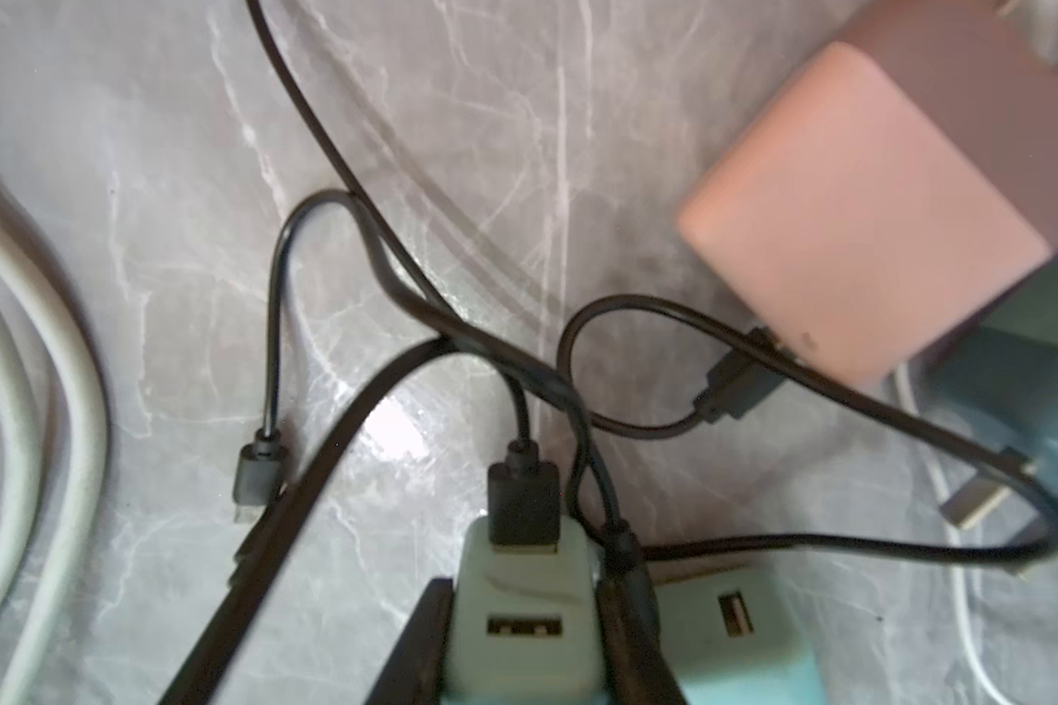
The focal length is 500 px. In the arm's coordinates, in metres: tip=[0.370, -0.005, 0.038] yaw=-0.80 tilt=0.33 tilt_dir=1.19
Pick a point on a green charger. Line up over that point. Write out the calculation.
Green charger: pixel (520, 662)
Going straight down, the gripper lands at: (527, 603)
Offset right in the picture ≈ 0.002 m
Offset up in the picture ≈ 0.008 m, after correcting for the viewing angle (in raw pixels, the point is below the landing spot)
Picture right, in the arm's axes = (cos(yaw), sin(yaw)) = (cos(-0.80), sin(-0.80)) = (0.697, -0.717)
Picture up, in the arm's axes = (-sin(yaw), cos(yaw)) = (0.717, 0.697)
Move = offset right × picture right + offset up × picture up = 0.002 × (0.697, -0.717) + 0.008 × (0.717, 0.697) = (0.007, 0.004) m
Target = tip + move = (0.370, -0.005) + (0.007, 0.004) = (0.377, -0.001) m
Length of the move = √(0.007² + 0.004²) = 0.008 m
Lined up already (within 0.02 m)? 0.008 < 0.02, so yes
